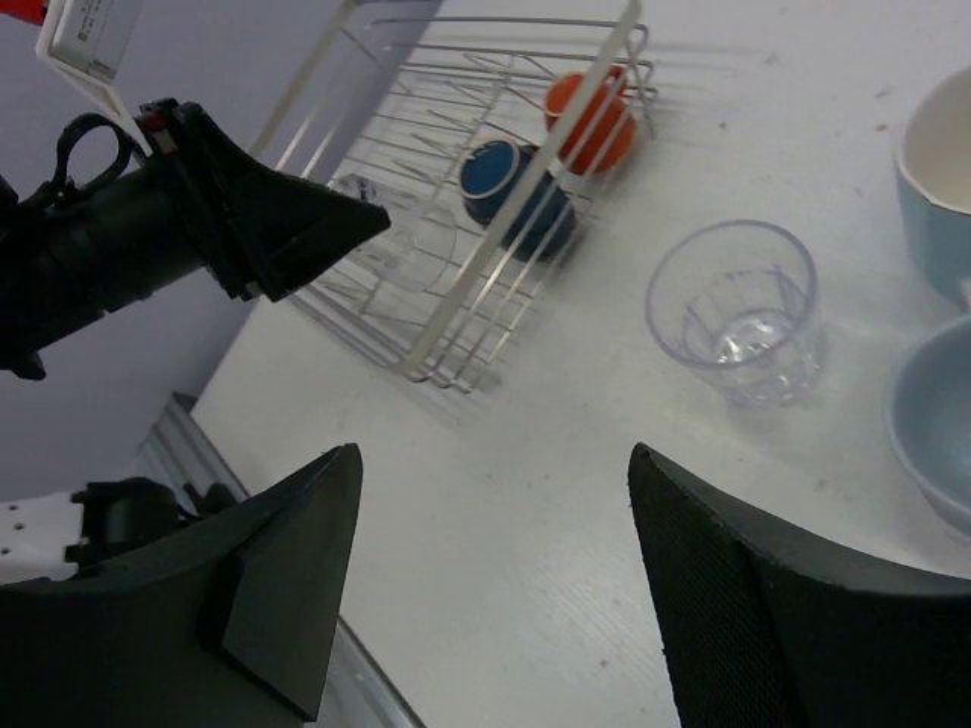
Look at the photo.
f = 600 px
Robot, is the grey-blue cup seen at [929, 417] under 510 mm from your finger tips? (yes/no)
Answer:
Yes.
